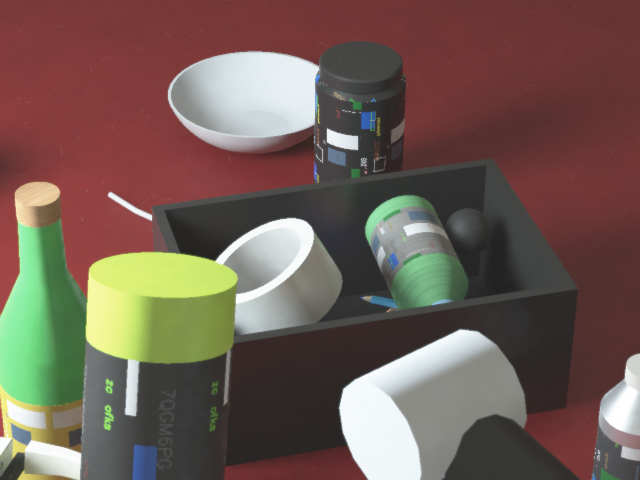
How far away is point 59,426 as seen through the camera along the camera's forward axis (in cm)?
137.1

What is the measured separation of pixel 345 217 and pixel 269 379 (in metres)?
0.224

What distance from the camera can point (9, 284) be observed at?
5.697ft

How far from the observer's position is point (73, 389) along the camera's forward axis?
1358mm

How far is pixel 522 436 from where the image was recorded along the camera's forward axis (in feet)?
3.325

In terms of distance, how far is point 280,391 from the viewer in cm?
150.9

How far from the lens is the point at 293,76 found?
78.43 inches

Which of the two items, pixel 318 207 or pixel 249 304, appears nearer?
pixel 249 304

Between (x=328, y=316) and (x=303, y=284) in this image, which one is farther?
(x=328, y=316)

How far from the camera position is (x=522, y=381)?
5.156ft

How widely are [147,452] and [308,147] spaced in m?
0.821

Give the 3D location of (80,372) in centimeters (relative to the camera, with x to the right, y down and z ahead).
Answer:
(-16.6, 9.2, 135.4)

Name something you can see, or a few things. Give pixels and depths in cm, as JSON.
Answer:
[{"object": "ball", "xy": [468, 231], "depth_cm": 163.2}]

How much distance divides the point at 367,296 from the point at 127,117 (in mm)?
431

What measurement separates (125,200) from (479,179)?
1.181ft

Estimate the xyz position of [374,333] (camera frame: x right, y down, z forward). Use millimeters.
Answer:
(42, 72, 1503)

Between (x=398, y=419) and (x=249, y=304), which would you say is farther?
(x=249, y=304)

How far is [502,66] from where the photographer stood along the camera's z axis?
2.073 m
